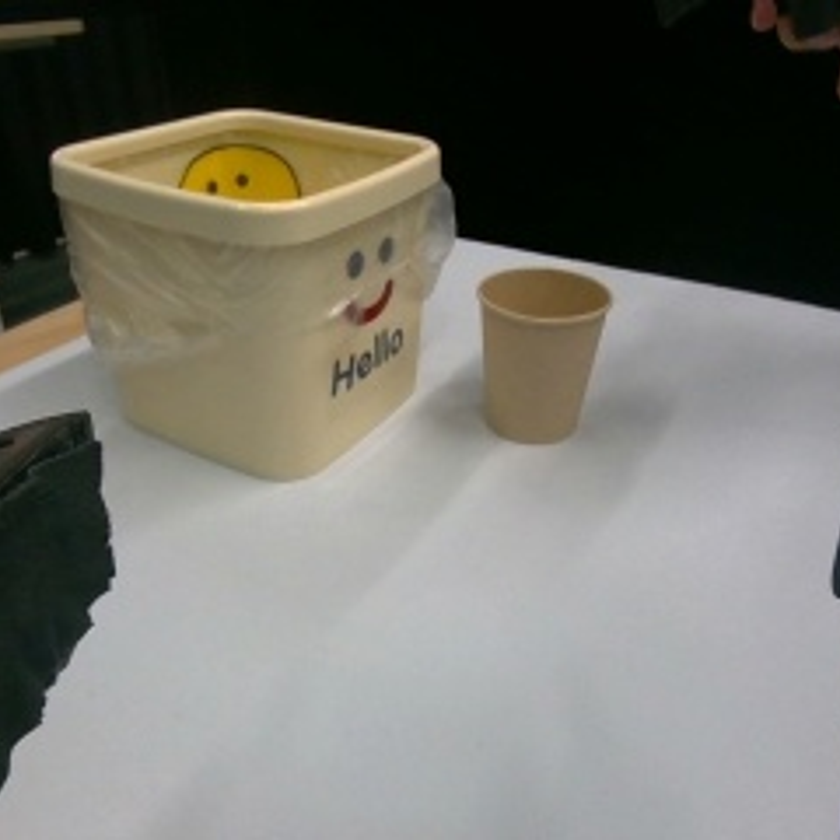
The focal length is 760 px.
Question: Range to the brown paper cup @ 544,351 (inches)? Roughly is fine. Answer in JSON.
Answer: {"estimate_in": 15}

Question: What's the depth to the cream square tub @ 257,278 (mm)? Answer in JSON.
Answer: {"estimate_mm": 339}

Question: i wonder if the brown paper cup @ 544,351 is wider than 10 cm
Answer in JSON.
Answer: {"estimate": false}

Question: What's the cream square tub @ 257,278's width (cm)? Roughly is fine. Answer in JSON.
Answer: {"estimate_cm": 20}

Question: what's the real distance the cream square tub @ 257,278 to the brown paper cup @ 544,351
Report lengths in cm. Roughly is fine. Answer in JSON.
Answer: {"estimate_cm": 15}

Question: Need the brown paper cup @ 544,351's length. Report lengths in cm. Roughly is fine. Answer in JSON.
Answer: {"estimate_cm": 10}

